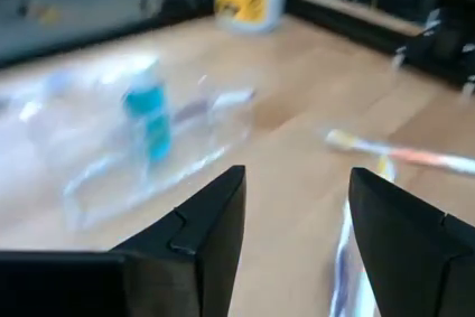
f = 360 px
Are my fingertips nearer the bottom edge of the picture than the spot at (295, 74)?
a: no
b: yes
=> b
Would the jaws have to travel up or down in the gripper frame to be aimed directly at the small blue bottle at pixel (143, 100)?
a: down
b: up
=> a
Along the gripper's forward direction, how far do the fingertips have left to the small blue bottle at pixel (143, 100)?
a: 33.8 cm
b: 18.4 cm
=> b
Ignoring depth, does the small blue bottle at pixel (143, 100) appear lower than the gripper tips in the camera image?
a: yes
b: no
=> b
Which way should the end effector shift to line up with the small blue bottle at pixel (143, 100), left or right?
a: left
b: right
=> a
